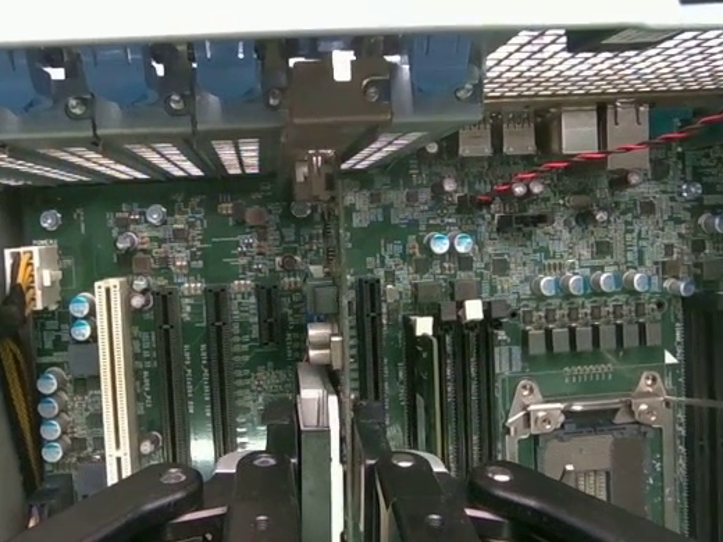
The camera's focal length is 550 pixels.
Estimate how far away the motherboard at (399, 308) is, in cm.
23.2
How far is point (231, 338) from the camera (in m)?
0.222
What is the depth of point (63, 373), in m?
0.217
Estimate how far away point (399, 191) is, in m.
0.226
